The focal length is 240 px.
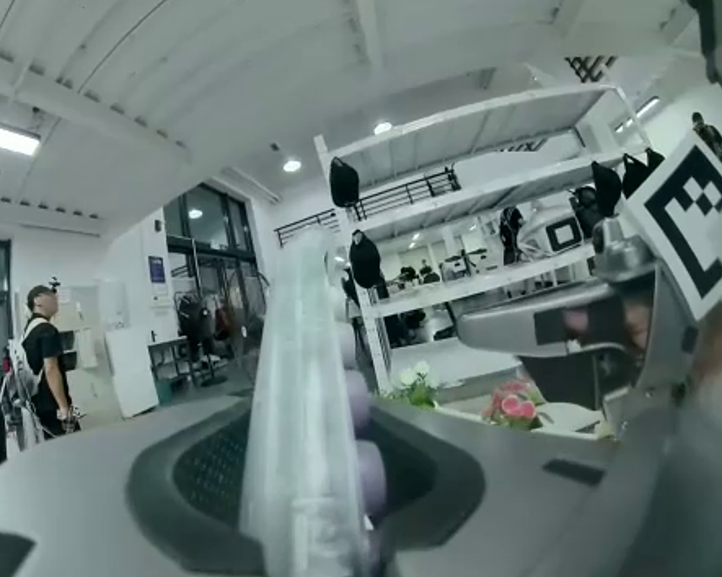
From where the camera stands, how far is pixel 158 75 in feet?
3.185

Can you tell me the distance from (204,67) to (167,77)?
280 mm

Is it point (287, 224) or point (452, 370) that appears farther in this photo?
point (287, 224)

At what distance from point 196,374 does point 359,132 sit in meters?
6.642

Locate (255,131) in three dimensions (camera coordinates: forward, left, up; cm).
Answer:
(181.8, 88.9, 142.4)

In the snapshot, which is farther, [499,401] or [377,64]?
[377,64]

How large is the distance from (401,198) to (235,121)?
6347 millimetres

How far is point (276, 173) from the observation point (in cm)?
673.7

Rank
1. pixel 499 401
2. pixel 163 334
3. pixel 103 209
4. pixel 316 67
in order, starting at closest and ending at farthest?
pixel 499 401 → pixel 316 67 → pixel 103 209 → pixel 163 334

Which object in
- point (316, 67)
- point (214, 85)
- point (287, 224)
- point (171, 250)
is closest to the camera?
point (214, 85)

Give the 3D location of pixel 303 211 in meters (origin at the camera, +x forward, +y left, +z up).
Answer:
(7.874, 1.856, 2.623)

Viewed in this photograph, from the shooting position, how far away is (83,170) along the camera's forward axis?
4.145 feet

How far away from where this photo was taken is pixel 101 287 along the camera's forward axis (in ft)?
5.997

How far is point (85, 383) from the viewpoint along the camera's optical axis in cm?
142.2

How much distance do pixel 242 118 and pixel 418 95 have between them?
5347 millimetres

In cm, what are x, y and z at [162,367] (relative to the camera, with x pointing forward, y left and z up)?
(267.0, 273.5, -117.7)

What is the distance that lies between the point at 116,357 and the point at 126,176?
2.033m

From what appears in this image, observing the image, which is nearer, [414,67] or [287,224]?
[414,67]

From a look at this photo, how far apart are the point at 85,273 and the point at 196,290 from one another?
7.012 ft

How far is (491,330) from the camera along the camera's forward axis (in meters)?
0.155

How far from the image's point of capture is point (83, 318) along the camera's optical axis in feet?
5.083

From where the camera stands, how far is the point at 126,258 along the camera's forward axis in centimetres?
248.5

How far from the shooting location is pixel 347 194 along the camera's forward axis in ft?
3.766
